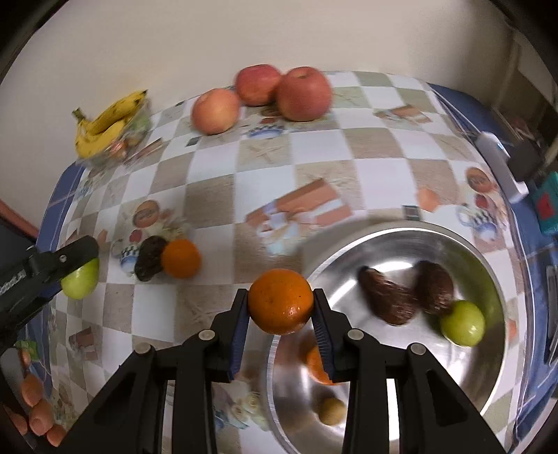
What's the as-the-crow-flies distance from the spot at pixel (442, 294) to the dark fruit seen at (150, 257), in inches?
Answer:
~10.6 inches
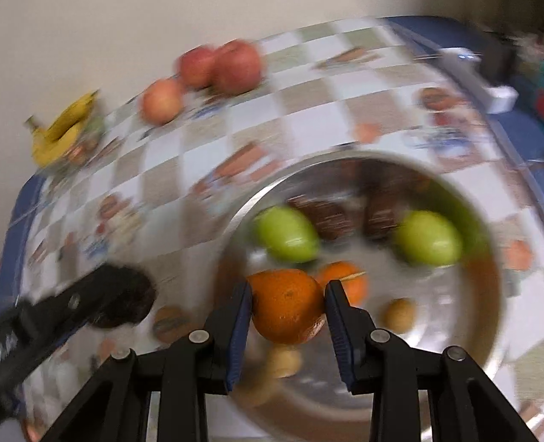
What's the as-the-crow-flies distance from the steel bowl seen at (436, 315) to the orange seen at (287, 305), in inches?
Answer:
~5.2 inches
